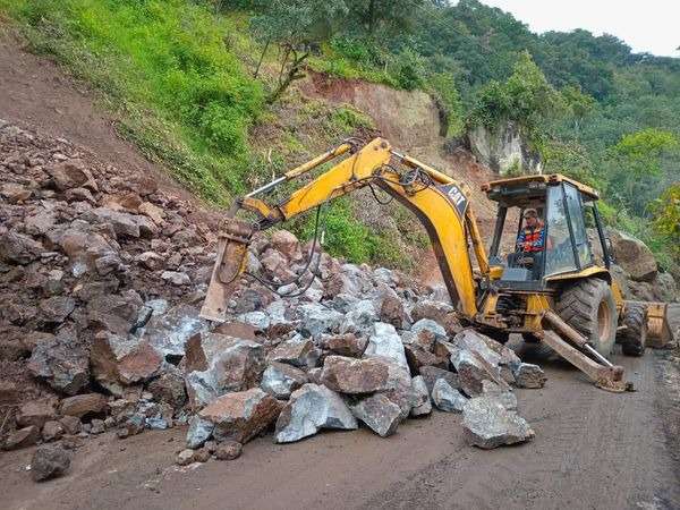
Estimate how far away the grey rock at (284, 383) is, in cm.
407.8
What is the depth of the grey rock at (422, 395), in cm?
432.0
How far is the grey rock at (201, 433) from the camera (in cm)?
352.5
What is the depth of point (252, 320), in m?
5.35
